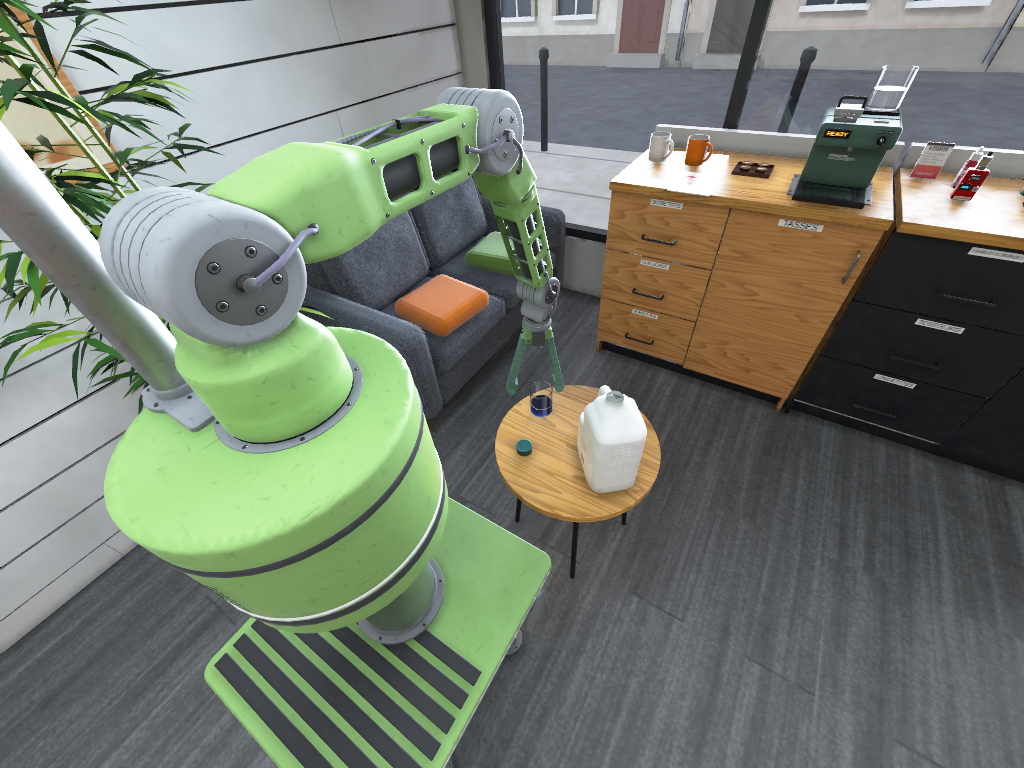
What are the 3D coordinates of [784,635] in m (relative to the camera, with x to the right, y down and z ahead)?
(0.836, 0.771, 1.268)

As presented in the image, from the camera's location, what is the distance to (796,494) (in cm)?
159.5

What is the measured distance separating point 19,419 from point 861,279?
106.96 inches

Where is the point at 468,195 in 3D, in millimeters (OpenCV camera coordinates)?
(-228, -990, 2171)

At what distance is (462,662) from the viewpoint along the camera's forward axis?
0.826 meters

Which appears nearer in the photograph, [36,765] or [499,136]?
[499,136]

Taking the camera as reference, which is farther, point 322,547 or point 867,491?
point 867,491

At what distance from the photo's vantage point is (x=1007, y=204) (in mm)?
1263

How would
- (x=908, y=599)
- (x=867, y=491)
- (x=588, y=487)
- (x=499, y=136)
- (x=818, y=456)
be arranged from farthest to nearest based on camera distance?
(x=818, y=456) > (x=867, y=491) > (x=908, y=599) > (x=588, y=487) > (x=499, y=136)

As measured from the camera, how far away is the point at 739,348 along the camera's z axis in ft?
5.844

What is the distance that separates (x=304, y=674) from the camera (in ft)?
2.718

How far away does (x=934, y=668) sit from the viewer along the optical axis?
118.7 cm

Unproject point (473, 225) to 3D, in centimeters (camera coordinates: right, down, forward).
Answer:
(-20.7, -85.4, 222.8)

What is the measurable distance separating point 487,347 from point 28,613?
188.6cm

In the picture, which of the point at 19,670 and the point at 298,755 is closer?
the point at 298,755

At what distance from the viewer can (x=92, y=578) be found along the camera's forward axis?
1522 millimetres

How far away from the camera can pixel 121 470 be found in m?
0.445

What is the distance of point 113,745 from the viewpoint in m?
1.179

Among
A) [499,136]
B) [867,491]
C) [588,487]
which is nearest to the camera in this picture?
[499,136]

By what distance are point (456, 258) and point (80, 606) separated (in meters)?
2.053

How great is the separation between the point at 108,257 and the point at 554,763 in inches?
55.63

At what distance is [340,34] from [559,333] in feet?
5.358

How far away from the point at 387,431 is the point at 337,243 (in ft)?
0.682
